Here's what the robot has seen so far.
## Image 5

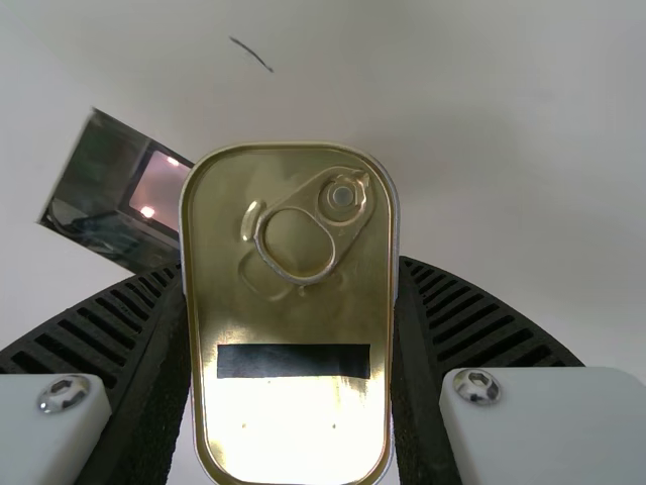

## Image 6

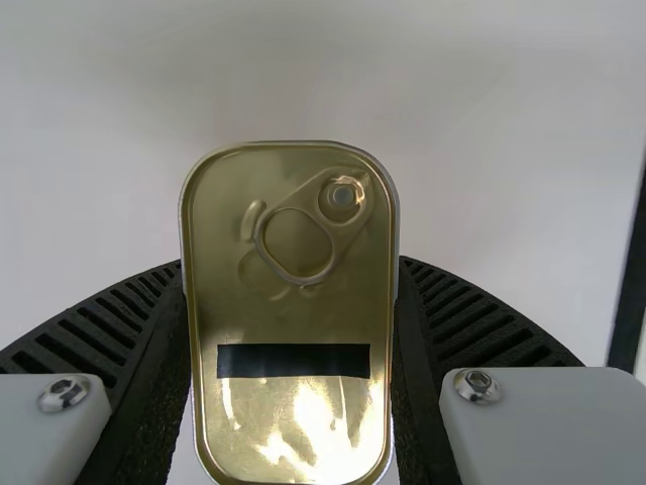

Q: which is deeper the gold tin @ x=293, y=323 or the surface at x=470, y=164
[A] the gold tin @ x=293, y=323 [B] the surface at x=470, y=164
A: [B] the surface at x=470, y=164
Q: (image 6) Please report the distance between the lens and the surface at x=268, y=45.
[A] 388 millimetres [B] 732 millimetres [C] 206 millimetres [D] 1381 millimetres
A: [C] 206 millimetres
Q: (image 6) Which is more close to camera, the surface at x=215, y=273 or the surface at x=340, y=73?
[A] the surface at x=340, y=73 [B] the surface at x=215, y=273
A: [B] the surface at x=215, y=273
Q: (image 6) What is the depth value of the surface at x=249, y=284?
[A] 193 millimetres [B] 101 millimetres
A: [B] 101 millimetres
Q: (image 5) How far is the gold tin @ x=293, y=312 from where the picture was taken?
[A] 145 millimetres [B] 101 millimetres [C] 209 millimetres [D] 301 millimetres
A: [B] 101 millimetres
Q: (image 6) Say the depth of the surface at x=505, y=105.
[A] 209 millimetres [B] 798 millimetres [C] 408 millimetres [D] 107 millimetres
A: [A] 209 millimetres
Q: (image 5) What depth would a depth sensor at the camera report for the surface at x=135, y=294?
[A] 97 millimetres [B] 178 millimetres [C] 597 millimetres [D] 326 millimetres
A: [A] 97 millimetres
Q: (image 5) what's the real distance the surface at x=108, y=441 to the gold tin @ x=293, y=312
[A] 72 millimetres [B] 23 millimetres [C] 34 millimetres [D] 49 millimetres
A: [D] 49 millimetres
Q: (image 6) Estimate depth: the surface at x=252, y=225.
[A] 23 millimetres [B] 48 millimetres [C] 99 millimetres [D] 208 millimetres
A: [C] 99 millimetres
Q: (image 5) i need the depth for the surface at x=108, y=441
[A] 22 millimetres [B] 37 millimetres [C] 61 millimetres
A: [C] 61 millimetres
